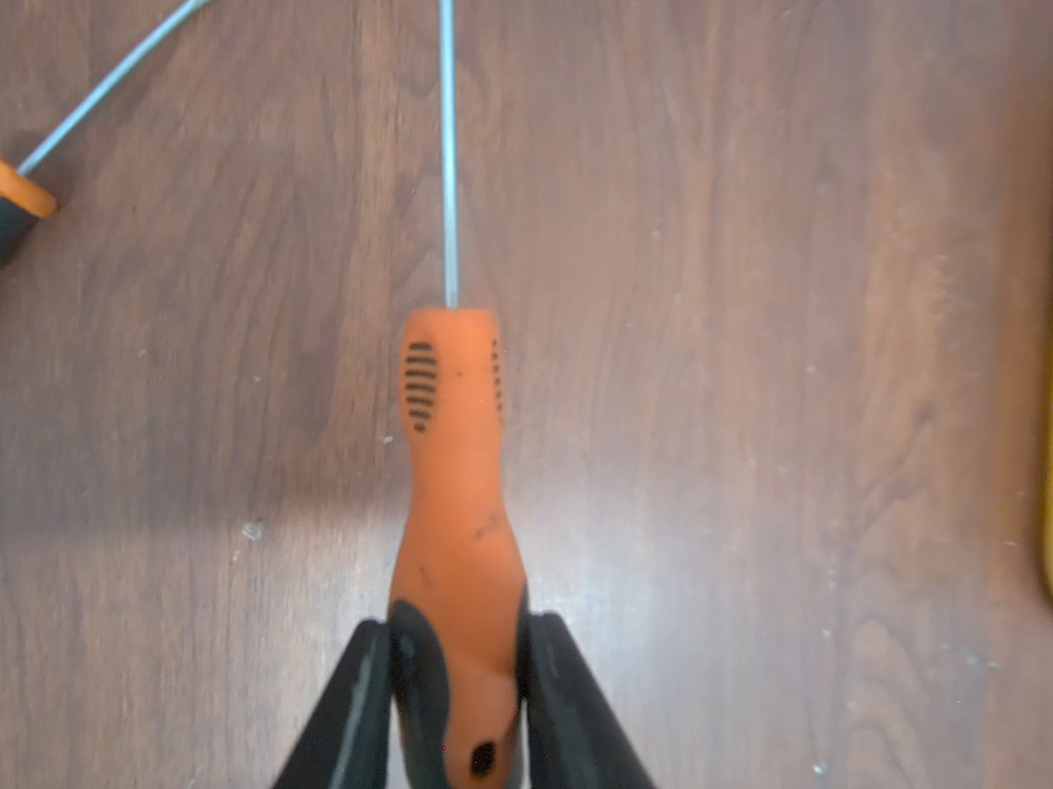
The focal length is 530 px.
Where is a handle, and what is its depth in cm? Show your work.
Position in the image: (460, 573)
Opposite edges: (401, 548), (518, 552)
Span in pixels = √((518 − 401)² + (552 − 548)²) = 117 px
True span ≈ 1.8 cm
Distance = focal length × true span ÷ span in pixels = 530 × 1.8 ÷ 117 = 8.2 cm
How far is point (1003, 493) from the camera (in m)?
0.201
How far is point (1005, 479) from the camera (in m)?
0.201
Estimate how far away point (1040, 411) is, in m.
0.204
